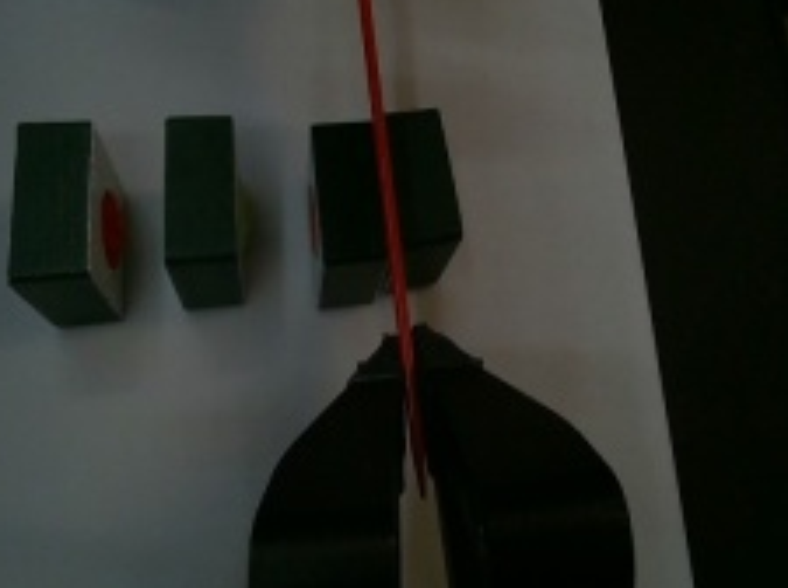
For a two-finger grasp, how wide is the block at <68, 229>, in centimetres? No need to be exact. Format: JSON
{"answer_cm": 3}
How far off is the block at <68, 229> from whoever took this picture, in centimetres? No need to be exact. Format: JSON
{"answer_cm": 14}
